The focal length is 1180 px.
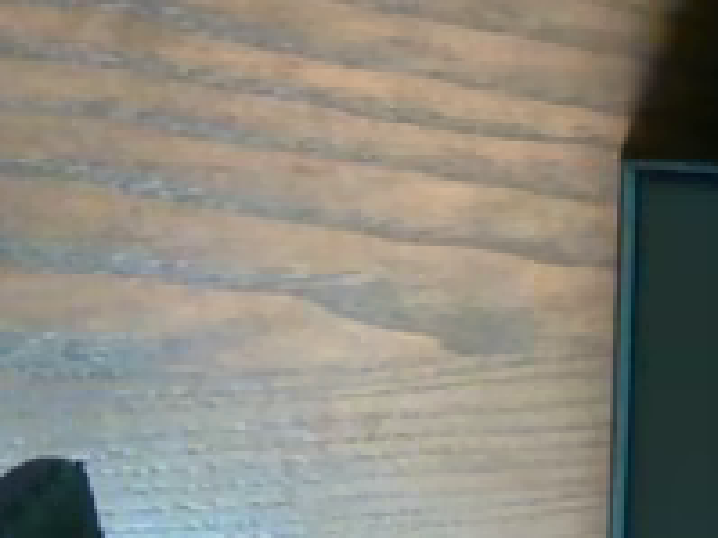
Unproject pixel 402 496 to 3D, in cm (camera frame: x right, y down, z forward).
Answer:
(1.0, 4.7, 25.7)

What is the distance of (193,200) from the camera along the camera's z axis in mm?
236

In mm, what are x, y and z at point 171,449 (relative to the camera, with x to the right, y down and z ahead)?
(-35, 34, 241)

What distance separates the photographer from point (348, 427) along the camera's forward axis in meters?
0.252

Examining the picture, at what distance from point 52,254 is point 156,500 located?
52mm

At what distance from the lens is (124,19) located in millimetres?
227

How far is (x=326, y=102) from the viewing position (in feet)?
0.790

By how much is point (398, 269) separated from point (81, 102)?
71 millimetres

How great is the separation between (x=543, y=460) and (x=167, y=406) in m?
0.084

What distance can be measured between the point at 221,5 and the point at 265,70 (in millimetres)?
15

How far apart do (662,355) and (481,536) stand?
5.6cm

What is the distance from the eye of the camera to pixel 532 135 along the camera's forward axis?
0.256 meters

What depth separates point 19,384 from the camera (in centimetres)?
23.1

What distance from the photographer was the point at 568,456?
0.881 feet

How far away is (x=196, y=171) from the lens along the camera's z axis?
23.5cm

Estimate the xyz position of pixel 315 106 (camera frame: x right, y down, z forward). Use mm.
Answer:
(-8, -33, 241)

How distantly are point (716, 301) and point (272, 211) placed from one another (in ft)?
0.296

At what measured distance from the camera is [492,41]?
0.821ft
